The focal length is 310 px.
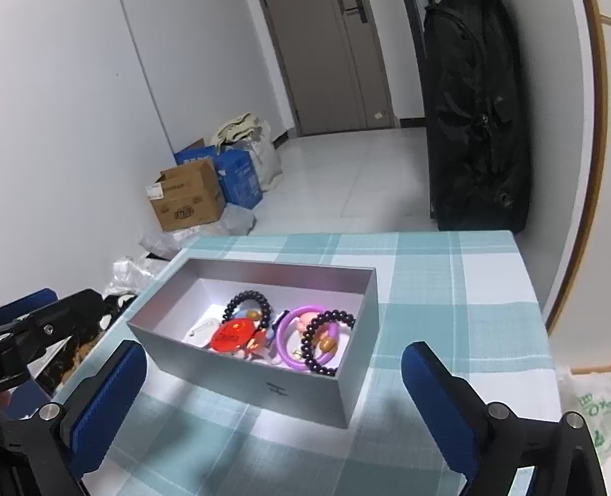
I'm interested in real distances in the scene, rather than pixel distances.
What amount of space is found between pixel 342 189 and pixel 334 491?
1462 millimetres

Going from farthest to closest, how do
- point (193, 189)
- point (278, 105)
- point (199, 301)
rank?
point (278, 105), point (193, 189), point (199, 301)

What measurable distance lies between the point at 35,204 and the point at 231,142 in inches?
39.08

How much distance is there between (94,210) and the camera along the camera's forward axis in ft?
3.193

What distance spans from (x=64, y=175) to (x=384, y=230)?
119.4 cm

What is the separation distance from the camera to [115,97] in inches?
39.46

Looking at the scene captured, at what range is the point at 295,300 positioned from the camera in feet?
0.887

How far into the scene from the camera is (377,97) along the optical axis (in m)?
2.237

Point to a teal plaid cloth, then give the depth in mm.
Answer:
(445, 306), 254 mm

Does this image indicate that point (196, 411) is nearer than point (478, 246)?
Yes

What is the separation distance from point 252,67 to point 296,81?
448mm

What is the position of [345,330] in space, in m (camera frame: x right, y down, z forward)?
(0.033, 0.067, 0.250)

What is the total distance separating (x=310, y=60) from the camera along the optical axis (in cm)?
220.4

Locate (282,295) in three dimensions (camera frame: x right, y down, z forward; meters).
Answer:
(-0.020, 0.041, 0.272)

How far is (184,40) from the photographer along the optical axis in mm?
1345

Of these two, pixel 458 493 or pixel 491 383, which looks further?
pixel 491 383

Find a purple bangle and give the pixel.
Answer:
(292, 331)

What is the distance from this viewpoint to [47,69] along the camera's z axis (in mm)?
679

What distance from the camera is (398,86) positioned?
83.48 inches
